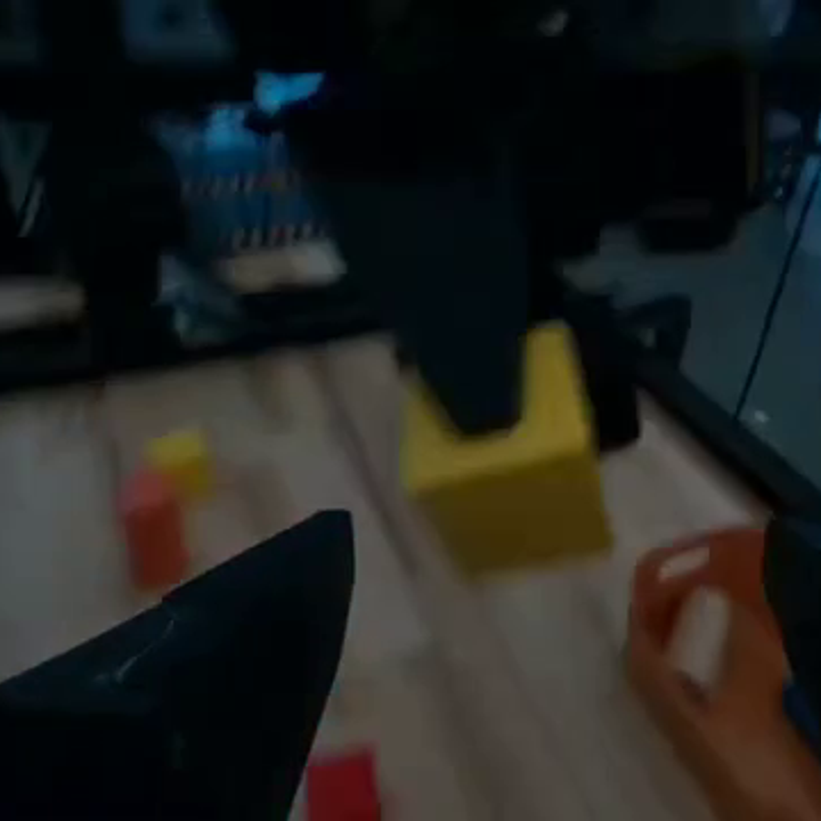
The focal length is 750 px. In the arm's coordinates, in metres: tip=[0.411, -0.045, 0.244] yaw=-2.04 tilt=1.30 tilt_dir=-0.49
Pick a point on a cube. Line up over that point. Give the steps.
Cube: pixel (502, 466)
Going straight down, the gripper lands: below the image
Gap right in the image: about -0.010 m
Gap up in the image: about 0.012 m
Image right, in the arm's axes = (cos(yaw), sin(yaw)) = (cos(-2.04), sin(-2.04)) = (-0.452, -0.892)
Image up, in the arm's axes = (-sin(yaw), cos(yaw)) = (0.892, -0.452)
Move = gap right * image right + gap up * image up = -0.010 * (-0.452, -0.892) + 0.012 * (0.892, -0.452) = (0.015, 0.003) m
Target = tip + move = (0.411, -0.045) + (0.015, 0.003) = (0.426, -0.042) m
Distance to move = sqrt(0.015^2 + 0.003^2) = 0.015 m
Lined up before the move (within 0.02 m)? 0.015 < 0.02, so yes
